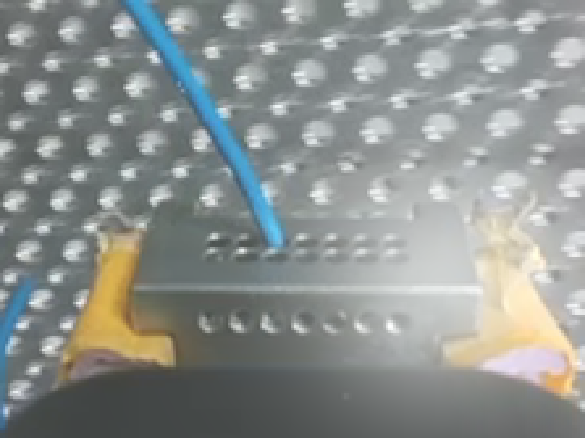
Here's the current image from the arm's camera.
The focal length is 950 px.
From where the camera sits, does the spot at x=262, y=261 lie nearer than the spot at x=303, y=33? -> Yes
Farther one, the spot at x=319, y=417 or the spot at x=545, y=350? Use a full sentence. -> Of the spot at x=319, y=417 and the spot at x=545, y=350, the one sitting further away is the spot at x=545, y=350.
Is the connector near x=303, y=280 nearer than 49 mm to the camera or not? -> No
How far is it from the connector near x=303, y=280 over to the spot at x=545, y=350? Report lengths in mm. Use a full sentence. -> A straight line from the connector near x=303, y=280 to the spot at x=545, y=350 would be 31 mm long.
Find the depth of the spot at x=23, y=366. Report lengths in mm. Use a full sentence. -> The scene depth at the spot at x=23, y=366 is 387 mm.
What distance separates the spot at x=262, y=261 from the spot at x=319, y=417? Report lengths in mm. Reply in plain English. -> Straight-line distance, the spot at x=262, y=261 to the spot at x=319, y=417: 41 mm.
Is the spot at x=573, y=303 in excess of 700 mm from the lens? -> No
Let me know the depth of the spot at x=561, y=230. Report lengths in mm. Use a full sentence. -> The estimated depth of the spot at x=561, y=230 from the camera is 299 mm.
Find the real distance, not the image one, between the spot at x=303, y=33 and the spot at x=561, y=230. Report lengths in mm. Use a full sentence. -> From the spot at x=303, y=33 to the spot at x=561, y=230 it is 102 mm.
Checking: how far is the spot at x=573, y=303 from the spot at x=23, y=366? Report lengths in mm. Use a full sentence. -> The segment joining the spot at x=573, y=303 and the spot at x=23, y=366 has a length of 218 mm.
